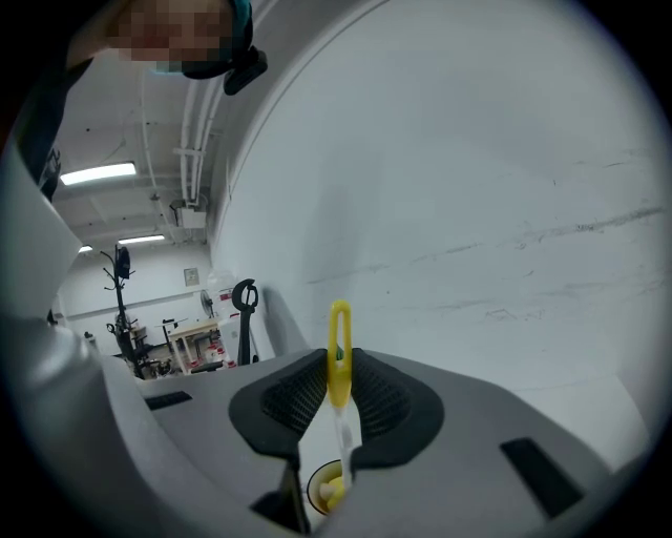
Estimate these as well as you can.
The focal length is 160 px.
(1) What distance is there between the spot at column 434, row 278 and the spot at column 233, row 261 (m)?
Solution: 2.048 m
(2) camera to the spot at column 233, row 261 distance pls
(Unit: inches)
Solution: 67.9 in
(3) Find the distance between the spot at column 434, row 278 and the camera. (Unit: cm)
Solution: 30.4 cm
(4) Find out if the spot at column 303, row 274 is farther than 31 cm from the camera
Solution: yep
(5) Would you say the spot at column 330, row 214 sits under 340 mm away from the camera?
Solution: nope
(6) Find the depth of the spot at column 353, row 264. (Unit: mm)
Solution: 456 mm
